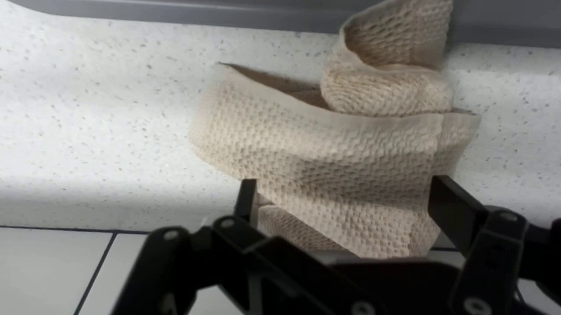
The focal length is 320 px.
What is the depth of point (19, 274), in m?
0.316
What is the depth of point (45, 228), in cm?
35.1
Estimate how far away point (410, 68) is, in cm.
17.4
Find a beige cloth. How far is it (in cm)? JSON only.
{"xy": [343, 151], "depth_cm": 17.7}
